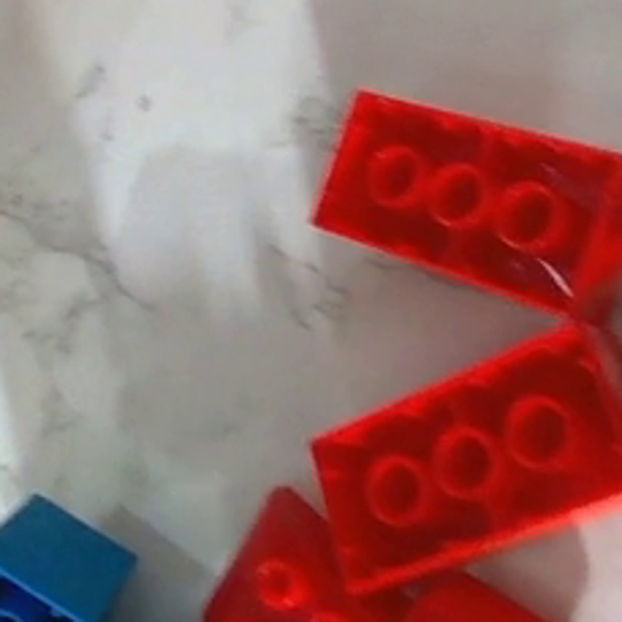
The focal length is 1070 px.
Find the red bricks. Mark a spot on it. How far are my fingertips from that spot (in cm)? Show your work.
Where the fingertips would meet: pixel (286, 619), depth ≈ 9.3 cm
Red bricks: pixel (484, 199), depth ≈ 21.2 cm
Forward = object depth − fingertip depth = 21.2 − 9.3 = 11.9 cm
Right of the fingertips ≈ 4.0 cm
Down from the fingertips ≈ -3.8 cm
Distance = √(forward² + right² + down²) = √(11.9² + 4.0² + (-3.8)²) = 13.1 cm
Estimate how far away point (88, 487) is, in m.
0.289
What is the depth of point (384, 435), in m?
0.216
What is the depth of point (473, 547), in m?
0.195
